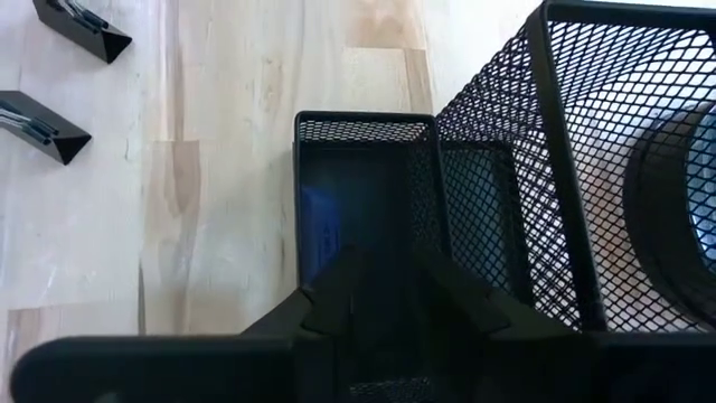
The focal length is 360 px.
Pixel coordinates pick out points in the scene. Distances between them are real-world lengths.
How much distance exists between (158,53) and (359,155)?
0.319 ft

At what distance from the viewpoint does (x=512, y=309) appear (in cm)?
6.7

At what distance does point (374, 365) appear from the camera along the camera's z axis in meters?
0.145

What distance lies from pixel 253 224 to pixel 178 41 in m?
0.087

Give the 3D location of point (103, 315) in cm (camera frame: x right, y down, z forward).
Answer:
(-9.3, 4.3, 13.2)

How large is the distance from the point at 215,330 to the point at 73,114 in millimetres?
103

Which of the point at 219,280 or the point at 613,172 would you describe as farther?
the point at 613,172

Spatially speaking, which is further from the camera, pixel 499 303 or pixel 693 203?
pixel 693 203

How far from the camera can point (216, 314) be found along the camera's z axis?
0.140 m

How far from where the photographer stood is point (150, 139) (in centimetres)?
14.8

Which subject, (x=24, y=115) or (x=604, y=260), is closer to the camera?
(x=24, y=115)

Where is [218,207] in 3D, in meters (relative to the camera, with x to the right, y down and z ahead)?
(-0.056, 0.004, 0.148)

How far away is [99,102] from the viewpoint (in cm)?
14.7

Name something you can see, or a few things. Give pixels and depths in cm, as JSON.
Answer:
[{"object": "organizer", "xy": [369, 180], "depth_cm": 16.0}]

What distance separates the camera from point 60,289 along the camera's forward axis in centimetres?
13.1

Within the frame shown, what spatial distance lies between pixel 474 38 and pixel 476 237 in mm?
105

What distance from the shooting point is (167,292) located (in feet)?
0.453

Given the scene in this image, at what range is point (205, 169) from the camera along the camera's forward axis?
150mm
